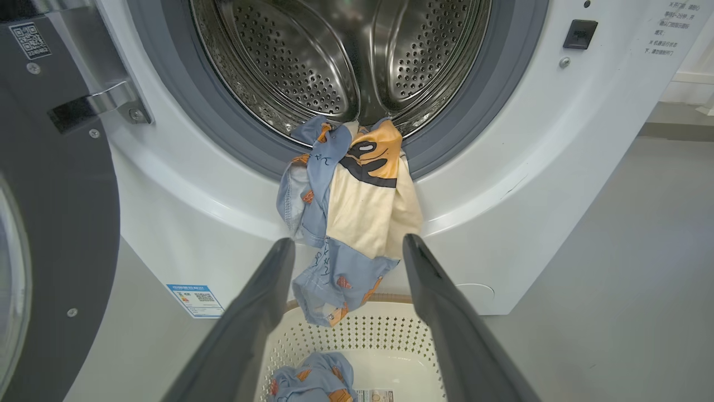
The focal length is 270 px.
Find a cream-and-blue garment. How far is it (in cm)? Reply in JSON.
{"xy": [348, 204], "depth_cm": 26.8}
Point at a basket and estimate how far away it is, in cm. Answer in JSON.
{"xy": [380, 336], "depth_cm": 42.8}
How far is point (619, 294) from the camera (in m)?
0.508
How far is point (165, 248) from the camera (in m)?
0.336
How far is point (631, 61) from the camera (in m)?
0.201
